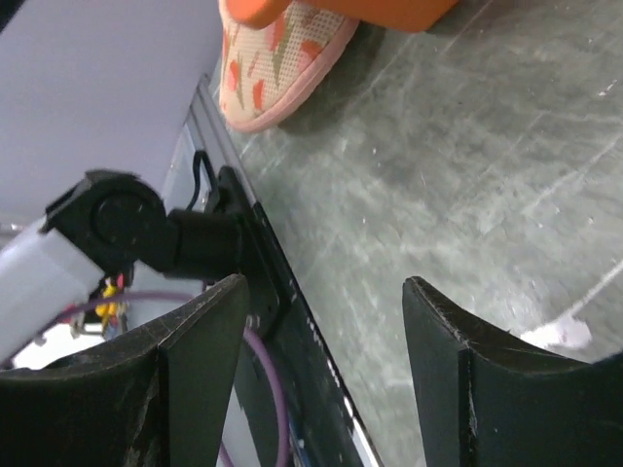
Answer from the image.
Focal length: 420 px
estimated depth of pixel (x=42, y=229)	30cm.
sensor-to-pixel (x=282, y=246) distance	35cm.
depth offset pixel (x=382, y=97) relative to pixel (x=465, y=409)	19cm.
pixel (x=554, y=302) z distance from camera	16cm.
